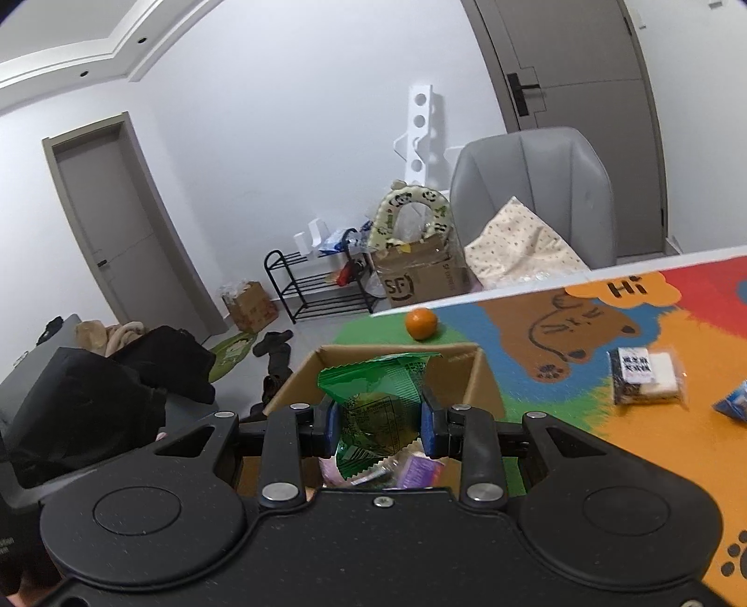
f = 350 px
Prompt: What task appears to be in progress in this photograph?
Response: A gripper appears to be moving a green packet into or out of an open cardboard box.

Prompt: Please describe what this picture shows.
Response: A black gripper holds a green packet over an open cardboard box beside a colourfully painted tabletop, in a room with white walls, grey doors and a grey chair.

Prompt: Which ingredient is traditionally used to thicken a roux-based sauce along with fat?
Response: Flour

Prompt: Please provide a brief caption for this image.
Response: Gripper holding a green packet above a box

Prompt: Check whether the width of the orange located at (421, 323) is under 6 cm. (Y/N)
Response: Y

